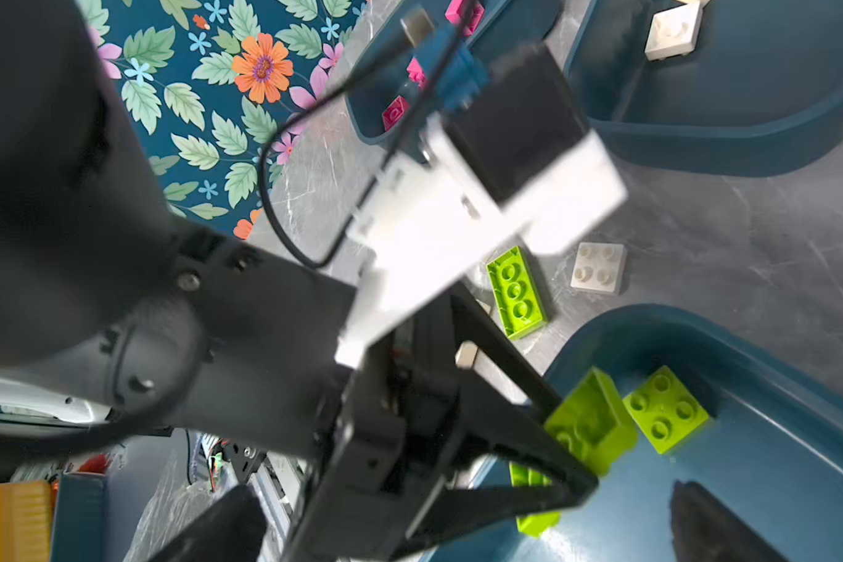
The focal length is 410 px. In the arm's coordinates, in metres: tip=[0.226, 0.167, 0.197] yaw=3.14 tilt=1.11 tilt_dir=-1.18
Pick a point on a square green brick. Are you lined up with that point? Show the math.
Square green brick: at (662, 404)
Where the gripper would land if it went straight down: (661, 508)
Offset right in the image ≈ 0.018 m
Offset up in the image ≈ 0.044 m
Image right, in the arm's axes = (cos(yaw), sin(yaw)) = (cos(3.14), sin(3.14)) = (-1.000, 0.002)
Image up, in the arm's axes = (-sin(yaw), cos(yaw)) = (-0.002, -1.000)
Move = offset right * image right + offset up * image up = 0.018 * (-1.000, 0.002) + 0.044 * (-0.002, -1.000) = (-0.018, -0.044) m
New position = tip + move = (0.226, 0.167) + (-0.018, -0.044) = (0.208, 0.123) m
Length of the move = sqrt((-0.018)^2 + (-0.044)^2) = 0.048 m
Lined up (within 0.02 m)? 0.048 >= 0.02, so no
